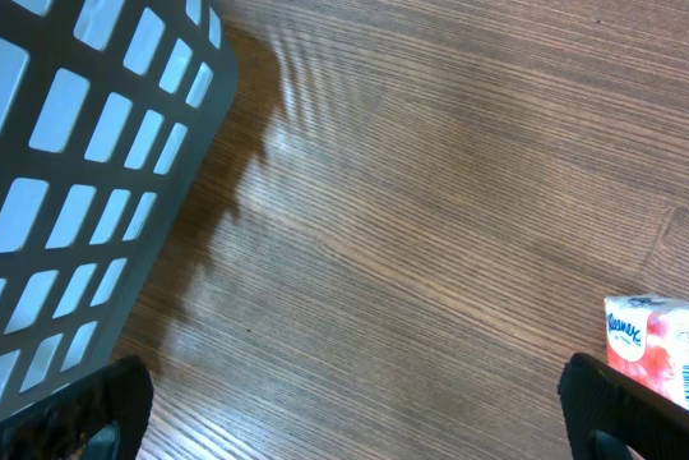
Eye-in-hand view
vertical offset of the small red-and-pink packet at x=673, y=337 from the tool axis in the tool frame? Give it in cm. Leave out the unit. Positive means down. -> 3.7
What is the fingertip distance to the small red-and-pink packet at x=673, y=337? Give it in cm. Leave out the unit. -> 14.3
